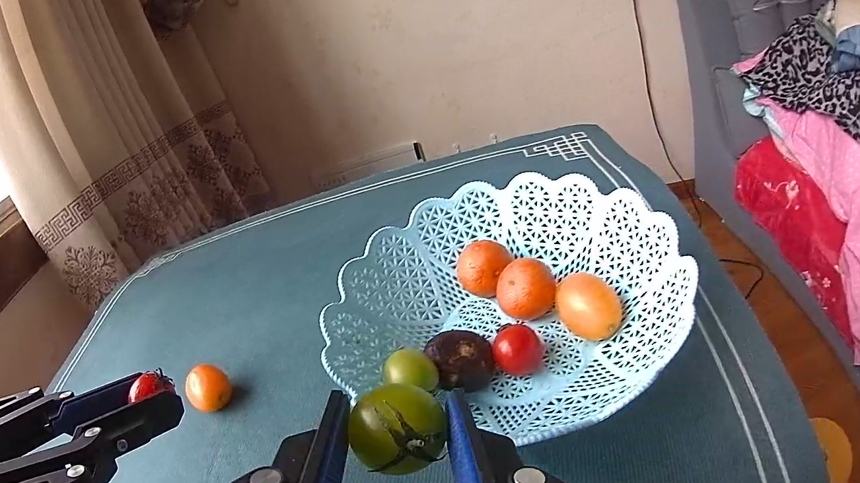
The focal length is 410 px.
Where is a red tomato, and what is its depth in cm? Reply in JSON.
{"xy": [516, 346], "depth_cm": 21.3}
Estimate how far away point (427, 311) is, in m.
0.285
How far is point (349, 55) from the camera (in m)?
1.199
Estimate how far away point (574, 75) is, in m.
1.173
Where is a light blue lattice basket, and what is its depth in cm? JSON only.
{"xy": [402, 293], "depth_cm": 28.8}
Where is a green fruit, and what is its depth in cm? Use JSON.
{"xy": [399, 423], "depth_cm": 10.9}
